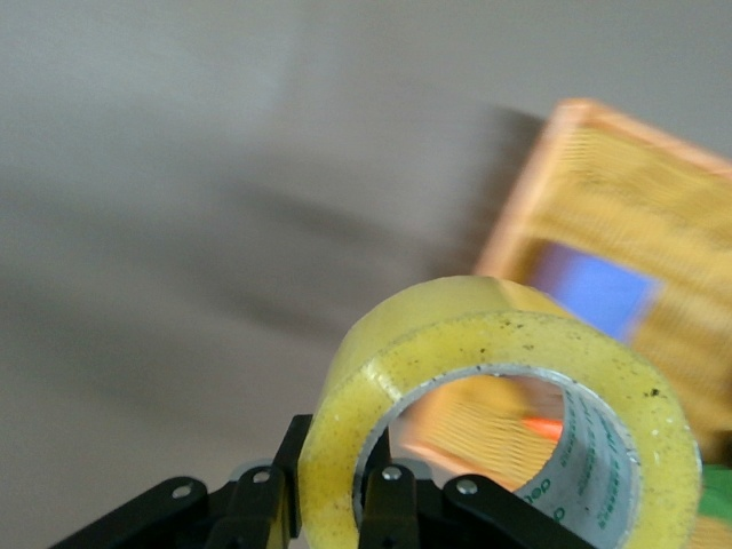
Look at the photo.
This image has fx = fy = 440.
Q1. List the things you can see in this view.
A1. A roll of tape, black gripper fingers, a tan basket or tray with a wooden-looking rim, and blue, orange and green items, on a grey surface.

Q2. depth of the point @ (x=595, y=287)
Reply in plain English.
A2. In camera coordinates, the point @ (x=595, y=287) has a depth of 31.1 centimetres.

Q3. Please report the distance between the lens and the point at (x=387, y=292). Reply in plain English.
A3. The image puts the point at (x=387, y=292) at a depth of 38.7 centimetres.

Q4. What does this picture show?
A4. A black gripper holds a roll of yellowish tape above a grey surface, with a blurry wooden-edged basket or tray containing colourful items behind it.

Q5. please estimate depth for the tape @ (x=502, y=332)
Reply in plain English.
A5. The estimated depth of the tape @ (x=502, y=332) from the camera is 11.3 centimetres.

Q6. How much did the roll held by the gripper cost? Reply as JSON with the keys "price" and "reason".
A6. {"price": null, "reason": "The photo doesn't show what it cost."}

